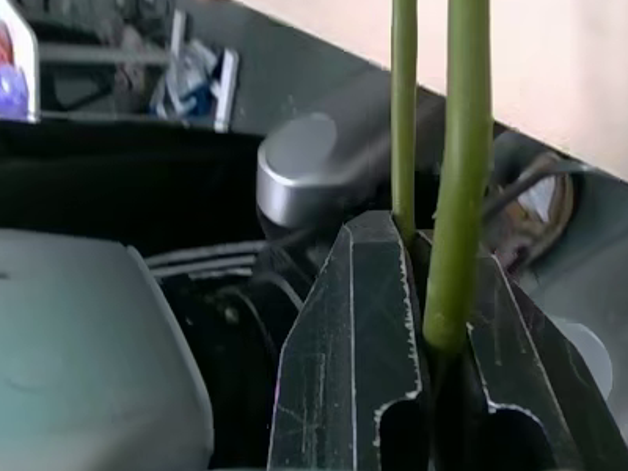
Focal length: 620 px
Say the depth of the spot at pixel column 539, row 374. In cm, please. 6.0 cm
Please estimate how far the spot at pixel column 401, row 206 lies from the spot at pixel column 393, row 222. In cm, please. 1.4 cm
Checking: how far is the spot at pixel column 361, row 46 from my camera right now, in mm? 183 mm
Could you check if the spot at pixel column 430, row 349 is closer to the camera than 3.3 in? yes
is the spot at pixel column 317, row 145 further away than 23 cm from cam yes
